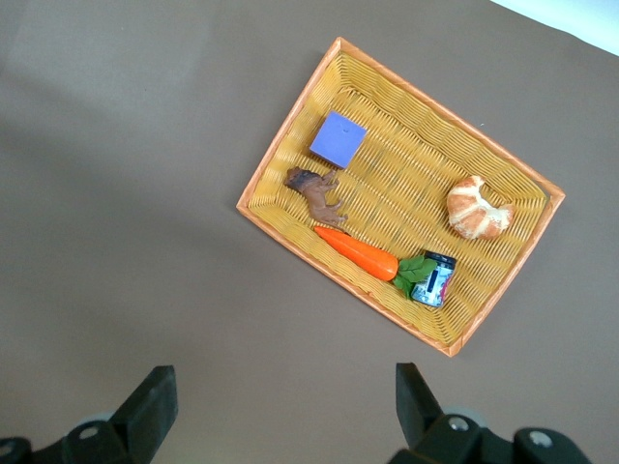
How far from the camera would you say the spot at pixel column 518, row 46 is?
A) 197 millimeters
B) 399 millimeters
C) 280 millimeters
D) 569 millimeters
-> D
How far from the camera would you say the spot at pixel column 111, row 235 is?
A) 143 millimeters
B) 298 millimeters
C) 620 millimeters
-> C
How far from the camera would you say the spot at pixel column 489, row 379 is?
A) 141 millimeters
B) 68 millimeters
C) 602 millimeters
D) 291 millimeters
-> C
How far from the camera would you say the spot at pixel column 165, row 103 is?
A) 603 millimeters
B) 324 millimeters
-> A
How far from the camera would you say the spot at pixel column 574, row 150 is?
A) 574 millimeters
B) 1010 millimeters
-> A
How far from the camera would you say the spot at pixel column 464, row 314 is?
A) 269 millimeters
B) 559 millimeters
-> B
